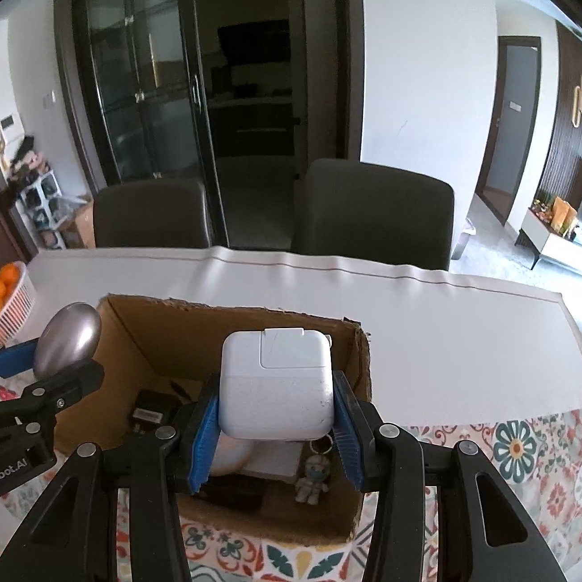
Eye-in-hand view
* **gripper opening for the white power adapter seen at 277,385:** 0.043 m
* **range the white power adapter seen at 277,385 to the small figurine keychain seen at 313,475:** 0.181 m
